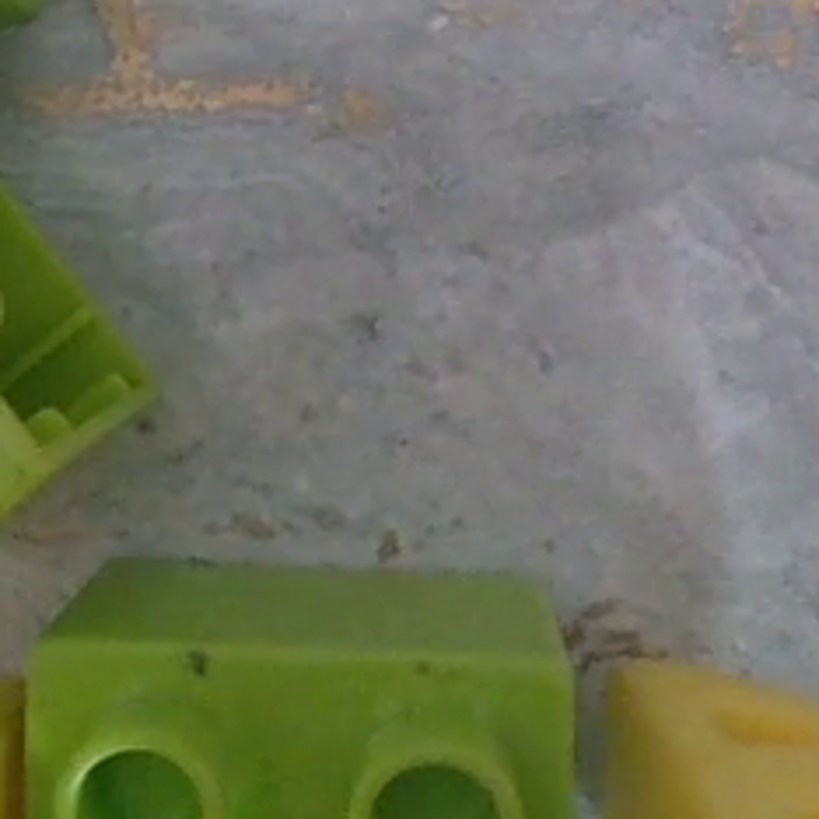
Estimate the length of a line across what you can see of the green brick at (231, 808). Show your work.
Real size ≈ 3.1 cm
Edges: (26, 808), (575, 808)
Size in pixels = 575 − 26 = 549 px
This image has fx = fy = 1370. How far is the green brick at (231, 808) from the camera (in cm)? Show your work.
Depth = focal length × real size ÷ size in pixels = 1370 × 3.1 ÷ 549 = 7.7 cm
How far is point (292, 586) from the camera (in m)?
0.09
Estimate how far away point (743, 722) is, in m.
0.08
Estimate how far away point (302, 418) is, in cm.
9.7
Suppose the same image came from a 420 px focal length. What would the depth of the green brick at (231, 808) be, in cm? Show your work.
Depth = focal length × real size ÷ size in pixels = 420 × 3.1 ÷ 549 = 2.4 cm
